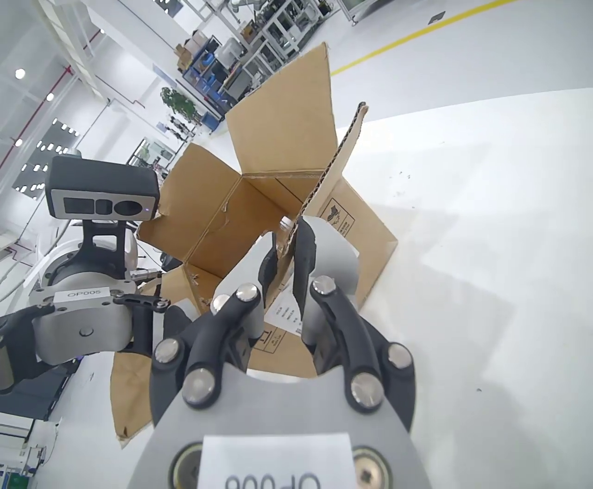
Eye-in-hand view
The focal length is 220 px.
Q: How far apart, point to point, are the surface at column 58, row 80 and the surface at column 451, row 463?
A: 9920 millimetres.
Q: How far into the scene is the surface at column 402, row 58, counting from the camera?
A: 1638 millimetres.
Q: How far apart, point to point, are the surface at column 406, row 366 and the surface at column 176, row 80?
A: 7371 millimetres.
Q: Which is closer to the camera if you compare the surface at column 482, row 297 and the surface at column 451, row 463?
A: The surface at column 451, row 463.
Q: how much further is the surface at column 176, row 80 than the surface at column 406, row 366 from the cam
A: 5428 millimetres.
